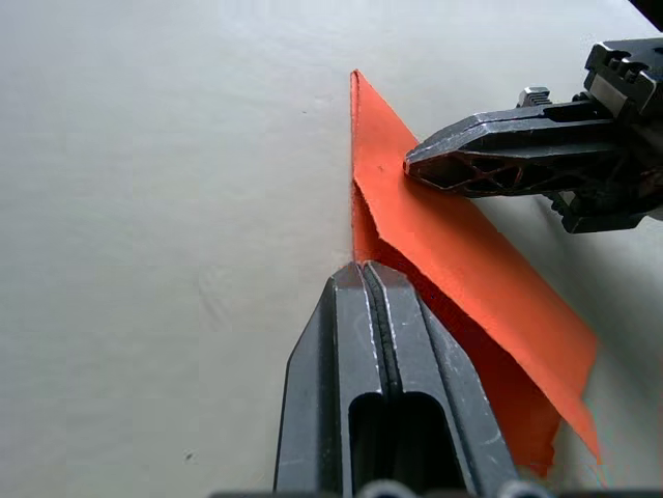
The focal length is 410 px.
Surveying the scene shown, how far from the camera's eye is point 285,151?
0.462ft

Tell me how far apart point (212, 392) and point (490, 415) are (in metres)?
0.059

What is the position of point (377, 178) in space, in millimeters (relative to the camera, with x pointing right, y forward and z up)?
(16, 144, 24)

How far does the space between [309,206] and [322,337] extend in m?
0.067

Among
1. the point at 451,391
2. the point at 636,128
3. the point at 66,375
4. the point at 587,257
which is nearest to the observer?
the point at 451,391

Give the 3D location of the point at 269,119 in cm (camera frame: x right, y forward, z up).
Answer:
(-2.3, 14.8, 4.6)

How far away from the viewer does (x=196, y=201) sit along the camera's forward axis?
0.116 m

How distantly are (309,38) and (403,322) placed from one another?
6.35 inches

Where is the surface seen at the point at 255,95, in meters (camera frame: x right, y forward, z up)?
(-0.029, 0.153, 0.057)

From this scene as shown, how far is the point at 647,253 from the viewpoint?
202 millimetres

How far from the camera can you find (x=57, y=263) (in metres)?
0.093

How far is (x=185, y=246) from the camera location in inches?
4.20

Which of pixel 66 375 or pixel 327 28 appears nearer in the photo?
pixel 66 375

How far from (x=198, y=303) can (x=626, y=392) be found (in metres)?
0.147

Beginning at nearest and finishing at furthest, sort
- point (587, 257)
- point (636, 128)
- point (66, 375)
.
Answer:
1. point (66, 375)
2. point (636, 128)
3. point (587, 257)

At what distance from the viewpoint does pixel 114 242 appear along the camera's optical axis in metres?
0.100

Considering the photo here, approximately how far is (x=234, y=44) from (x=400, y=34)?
3.99 inches

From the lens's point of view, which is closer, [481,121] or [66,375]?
[66,375]

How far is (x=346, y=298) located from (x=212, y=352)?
4.0 cm

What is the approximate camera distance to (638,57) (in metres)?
0.137

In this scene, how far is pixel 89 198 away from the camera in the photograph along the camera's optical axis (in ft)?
0.343

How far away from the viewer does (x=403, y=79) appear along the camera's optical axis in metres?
0.197
